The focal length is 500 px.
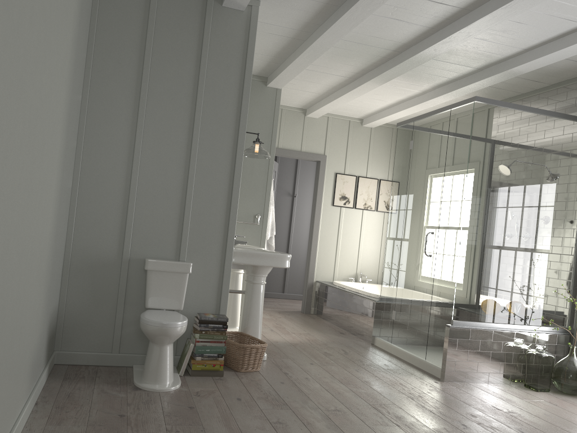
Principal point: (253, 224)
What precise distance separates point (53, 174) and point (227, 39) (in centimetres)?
179

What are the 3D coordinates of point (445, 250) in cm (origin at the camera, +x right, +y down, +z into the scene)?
(165, 23, 429)

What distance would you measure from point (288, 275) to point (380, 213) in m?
1.89

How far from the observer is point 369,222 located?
7.07 m

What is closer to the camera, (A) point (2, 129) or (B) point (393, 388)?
(A) point (2, 129)

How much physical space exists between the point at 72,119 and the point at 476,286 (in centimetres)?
338

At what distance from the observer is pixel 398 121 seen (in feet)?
22.7

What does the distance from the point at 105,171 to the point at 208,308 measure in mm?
1236

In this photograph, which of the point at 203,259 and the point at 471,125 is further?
the point at 471,125

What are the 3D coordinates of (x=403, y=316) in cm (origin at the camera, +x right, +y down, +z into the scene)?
(145, 89, 480)

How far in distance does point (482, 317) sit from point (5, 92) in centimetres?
396

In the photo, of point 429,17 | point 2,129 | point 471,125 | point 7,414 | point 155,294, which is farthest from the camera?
point 471,125

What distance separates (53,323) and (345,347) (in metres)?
2.85

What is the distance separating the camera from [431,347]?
4.34 m

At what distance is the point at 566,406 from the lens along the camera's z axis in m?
3.72

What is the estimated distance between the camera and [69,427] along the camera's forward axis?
8.03ft

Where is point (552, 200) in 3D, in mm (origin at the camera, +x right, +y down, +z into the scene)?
(2603, -203, 4337)

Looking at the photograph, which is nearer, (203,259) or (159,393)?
(159,393)

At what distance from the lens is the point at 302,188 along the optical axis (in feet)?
26.9

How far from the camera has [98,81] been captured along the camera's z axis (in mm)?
3473

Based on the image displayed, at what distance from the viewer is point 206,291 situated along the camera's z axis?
3.68 metres

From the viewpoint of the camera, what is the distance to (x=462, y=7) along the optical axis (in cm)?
351

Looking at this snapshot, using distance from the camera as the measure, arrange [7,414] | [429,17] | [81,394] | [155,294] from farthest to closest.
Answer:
[429,17]
[155,294]
[81,394]
[7,414]
